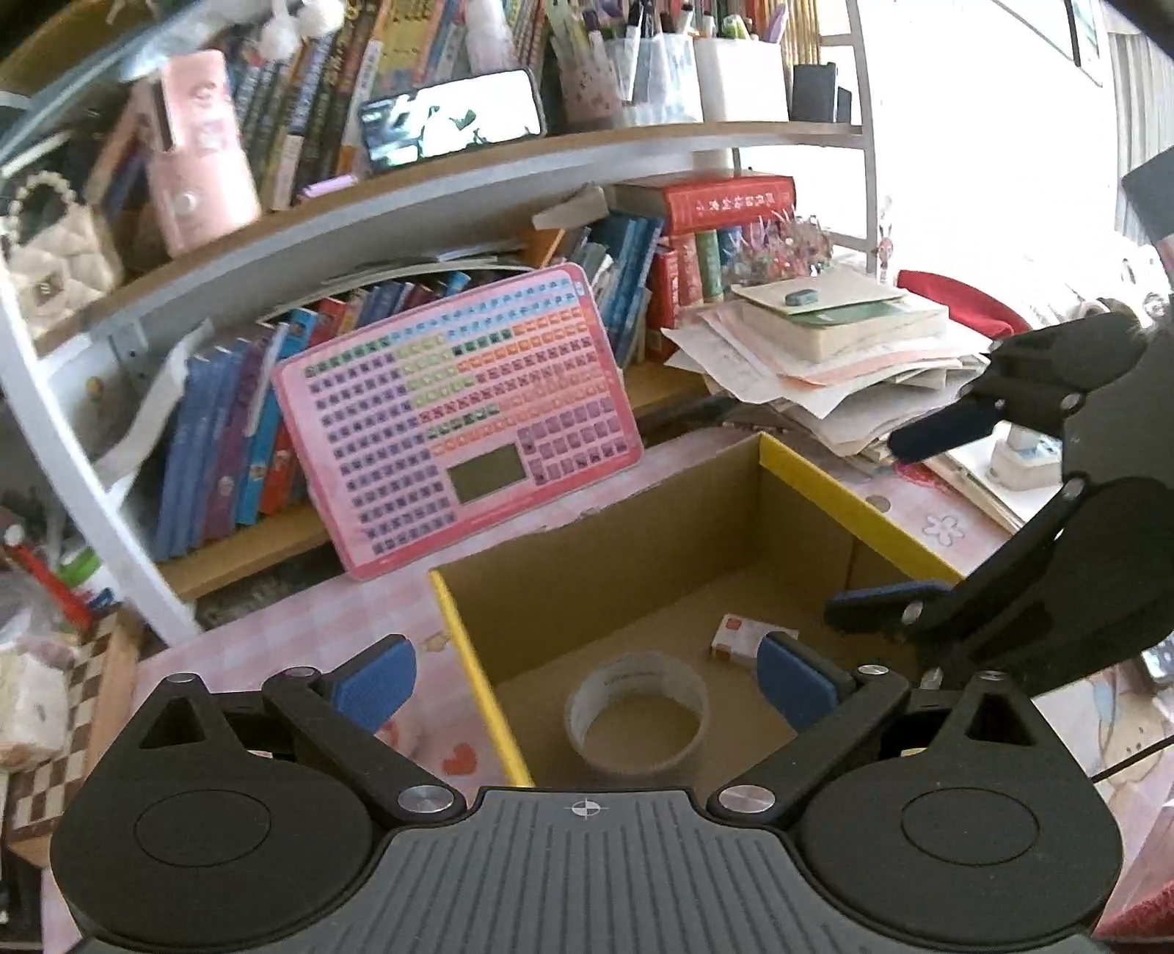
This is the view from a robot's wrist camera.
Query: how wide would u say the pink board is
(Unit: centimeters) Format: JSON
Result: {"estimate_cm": 21.5}
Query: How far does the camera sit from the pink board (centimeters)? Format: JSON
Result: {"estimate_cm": 49.2}
